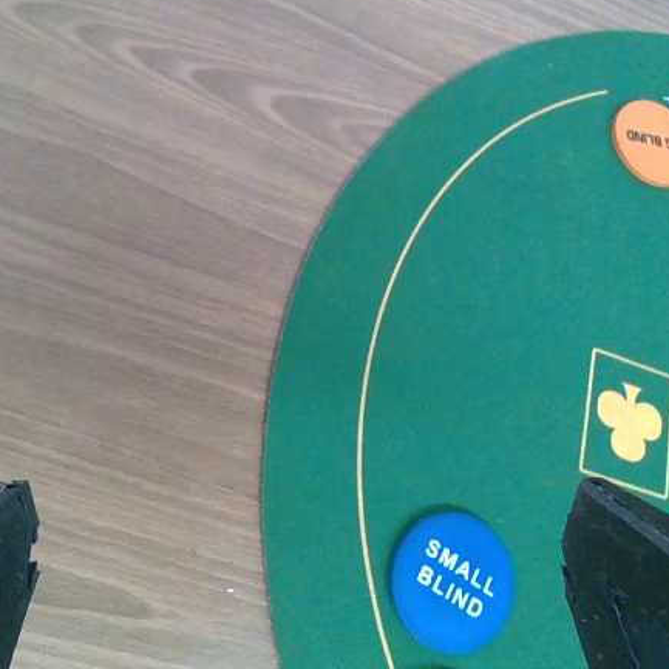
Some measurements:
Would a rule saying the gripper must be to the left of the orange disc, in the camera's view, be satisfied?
yes
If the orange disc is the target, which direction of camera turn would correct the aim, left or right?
right
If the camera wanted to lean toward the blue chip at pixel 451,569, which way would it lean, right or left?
right
